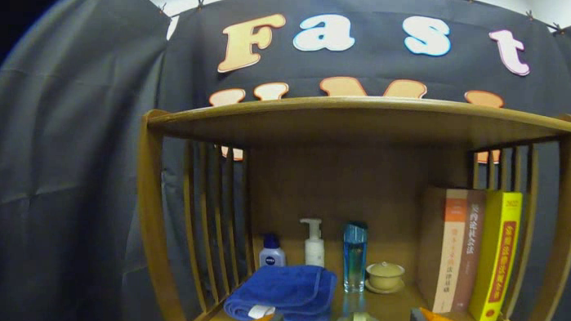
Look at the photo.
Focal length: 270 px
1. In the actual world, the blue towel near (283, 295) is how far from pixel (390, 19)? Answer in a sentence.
A string stretched from the blue towel near (283, 295) to pixel (390, 19) would measure 1.38m.
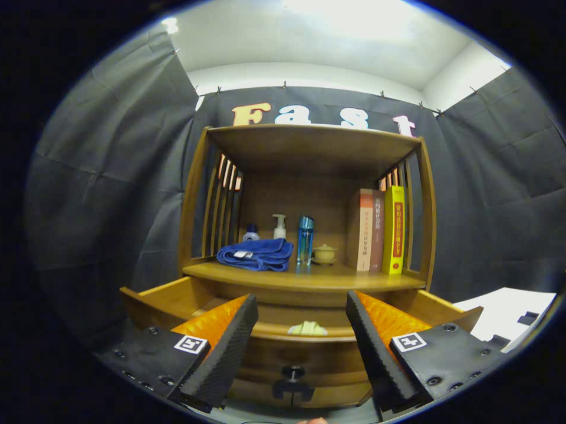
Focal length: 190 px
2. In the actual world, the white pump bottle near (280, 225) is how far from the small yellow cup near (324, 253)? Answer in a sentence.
A string stretched from the white pump bottle near (280, 225) to the small yellow cup near (324, 253) would measure 0.21m.
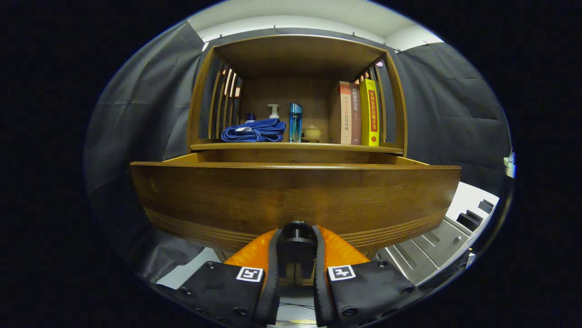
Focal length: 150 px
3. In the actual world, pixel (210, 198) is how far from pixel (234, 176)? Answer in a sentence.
A string stretched from pixel (210, 198) to pixel (234, 176) would measure 0.05m.
